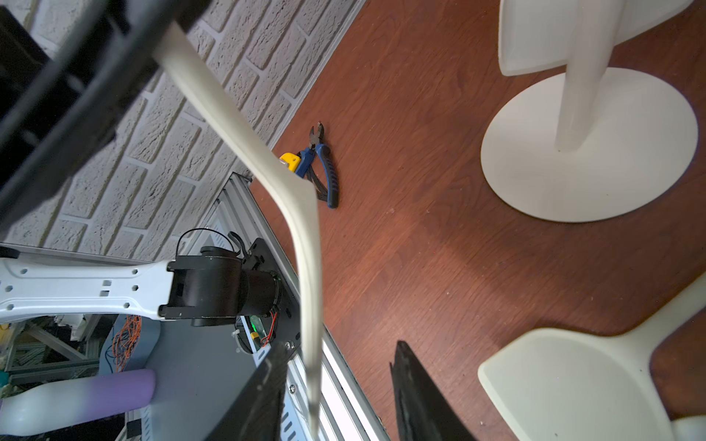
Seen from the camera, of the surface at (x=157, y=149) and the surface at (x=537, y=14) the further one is the surface at (x=157, y=149).
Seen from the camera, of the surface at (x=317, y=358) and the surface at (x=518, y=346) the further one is the surface at (x=518, y=346).
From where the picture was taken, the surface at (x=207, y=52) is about 443 mm away.
